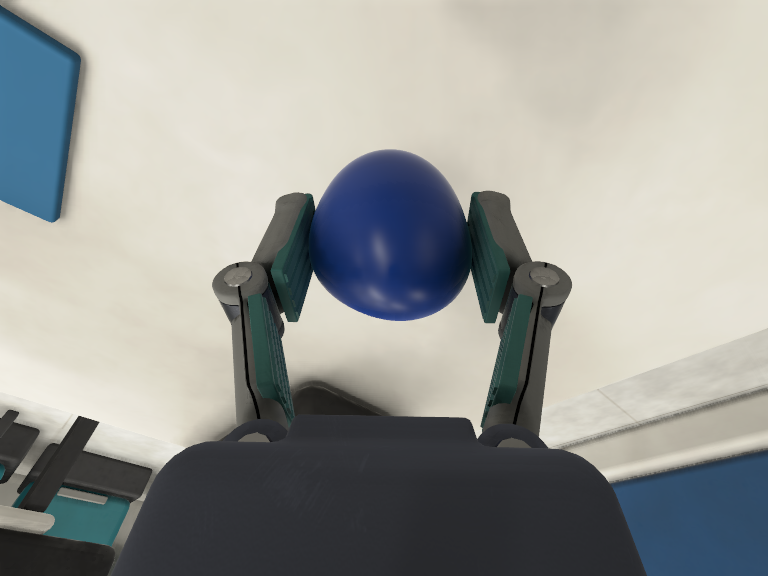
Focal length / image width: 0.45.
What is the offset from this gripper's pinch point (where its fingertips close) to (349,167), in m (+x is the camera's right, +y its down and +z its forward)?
(-0.014, -0.019, -0.021)

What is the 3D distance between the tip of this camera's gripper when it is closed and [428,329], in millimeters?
246

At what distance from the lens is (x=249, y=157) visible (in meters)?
0.246

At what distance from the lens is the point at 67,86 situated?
209 mm

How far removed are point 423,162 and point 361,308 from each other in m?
0.052

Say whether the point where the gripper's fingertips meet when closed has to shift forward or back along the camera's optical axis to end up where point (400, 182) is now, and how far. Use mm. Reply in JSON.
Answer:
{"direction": "back", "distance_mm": 28}

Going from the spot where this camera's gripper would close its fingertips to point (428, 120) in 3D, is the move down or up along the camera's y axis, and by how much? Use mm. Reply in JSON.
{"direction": "up", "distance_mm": 85}

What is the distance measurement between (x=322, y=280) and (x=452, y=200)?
0.052 meters

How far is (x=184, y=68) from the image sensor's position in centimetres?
20.9

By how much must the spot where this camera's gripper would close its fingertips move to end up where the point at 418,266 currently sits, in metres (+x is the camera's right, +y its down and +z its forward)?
(0.008, 0.013, -0.027)

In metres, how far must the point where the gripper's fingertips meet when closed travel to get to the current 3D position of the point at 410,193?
0.030

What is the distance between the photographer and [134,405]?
50.8cm

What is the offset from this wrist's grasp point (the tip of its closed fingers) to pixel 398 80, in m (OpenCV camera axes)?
(0.006, -0.101, 0.075)

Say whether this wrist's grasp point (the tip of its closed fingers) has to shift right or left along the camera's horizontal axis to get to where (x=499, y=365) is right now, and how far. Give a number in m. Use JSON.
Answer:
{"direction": "right", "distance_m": 0.024}

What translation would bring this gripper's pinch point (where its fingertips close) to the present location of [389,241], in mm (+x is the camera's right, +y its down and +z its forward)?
(-1, 6, -30)

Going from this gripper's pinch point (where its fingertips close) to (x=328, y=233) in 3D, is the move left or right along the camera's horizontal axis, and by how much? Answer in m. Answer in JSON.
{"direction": "left", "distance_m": 0.020}

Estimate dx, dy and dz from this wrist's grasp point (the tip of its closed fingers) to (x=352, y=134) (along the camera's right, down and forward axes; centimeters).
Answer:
(-2.3, -8.0, 9.7)

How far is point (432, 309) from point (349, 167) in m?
0.053

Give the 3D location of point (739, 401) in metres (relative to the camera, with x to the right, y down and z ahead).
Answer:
(1.801, 0.575, 1.828)

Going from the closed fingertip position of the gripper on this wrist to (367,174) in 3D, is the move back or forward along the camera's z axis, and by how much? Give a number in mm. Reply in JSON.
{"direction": "back", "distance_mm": 27}
